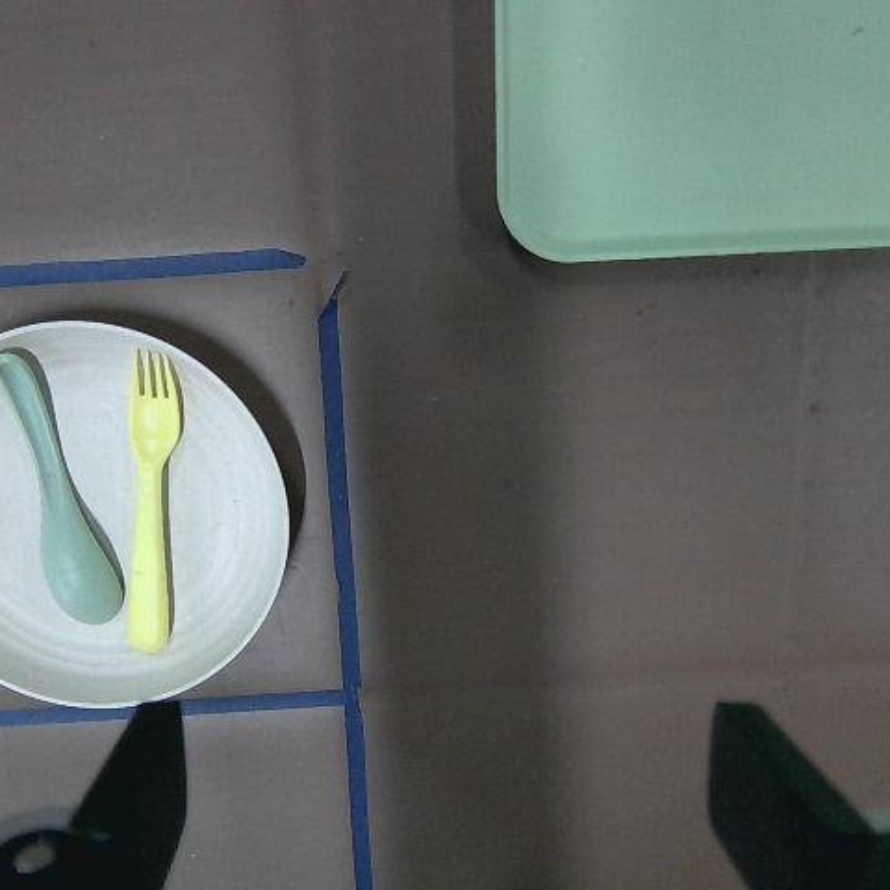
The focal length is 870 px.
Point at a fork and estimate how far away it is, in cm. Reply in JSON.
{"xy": [156, 406], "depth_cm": 42.9}
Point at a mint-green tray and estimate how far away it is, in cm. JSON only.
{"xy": [672, 128], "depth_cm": 41.2}
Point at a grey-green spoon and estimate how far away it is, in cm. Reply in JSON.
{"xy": [78, 570], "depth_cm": 45.0}
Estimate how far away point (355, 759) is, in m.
0.492
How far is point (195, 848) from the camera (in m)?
0.507
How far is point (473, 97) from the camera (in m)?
0.407
